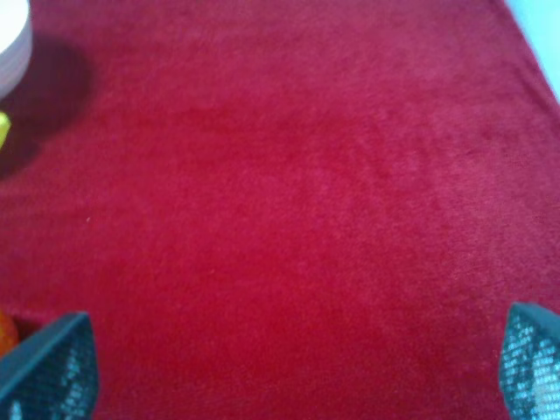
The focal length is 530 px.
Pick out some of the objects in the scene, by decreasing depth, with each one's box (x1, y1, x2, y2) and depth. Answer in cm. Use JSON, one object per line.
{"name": "white bowl", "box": [0, 0, 32, 100], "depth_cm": 44.4}
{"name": "yellow-green plastic object", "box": [0, 112, 10, 149], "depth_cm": 44.2}
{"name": "orange round fruit", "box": [0, 311, 18, 357], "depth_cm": 34.3}

